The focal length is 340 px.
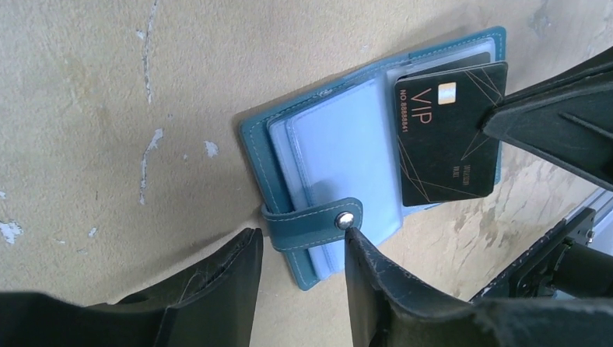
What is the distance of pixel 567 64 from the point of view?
299 millimetres

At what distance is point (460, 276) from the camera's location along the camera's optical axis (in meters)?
0.30

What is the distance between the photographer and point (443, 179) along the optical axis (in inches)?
7.67

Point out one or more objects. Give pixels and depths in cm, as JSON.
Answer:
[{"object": "glossy black card", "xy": [446, 137], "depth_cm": 18.1}, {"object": "open teal wallet", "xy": [257, 152], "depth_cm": 14.8}]

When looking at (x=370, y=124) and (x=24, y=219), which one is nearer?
(x=24, y=219)

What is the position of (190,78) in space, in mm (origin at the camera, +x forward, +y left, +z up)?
(130, 44, 36)

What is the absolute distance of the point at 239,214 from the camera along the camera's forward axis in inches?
6.20

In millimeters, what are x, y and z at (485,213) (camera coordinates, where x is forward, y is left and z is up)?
(292, -161, -36)

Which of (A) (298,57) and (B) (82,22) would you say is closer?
(B) (82,22)

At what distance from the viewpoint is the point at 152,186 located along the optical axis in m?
0.13

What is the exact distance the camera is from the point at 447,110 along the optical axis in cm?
17.4

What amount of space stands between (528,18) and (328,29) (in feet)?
0.61

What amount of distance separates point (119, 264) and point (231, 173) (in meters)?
0.06

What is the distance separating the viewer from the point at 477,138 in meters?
0.18

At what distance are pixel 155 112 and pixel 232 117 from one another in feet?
0.10

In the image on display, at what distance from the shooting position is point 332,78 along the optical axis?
0.539 ft

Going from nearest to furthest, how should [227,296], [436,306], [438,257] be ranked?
[436,306], [227,296], [438,257]

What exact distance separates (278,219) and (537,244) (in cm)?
37.2
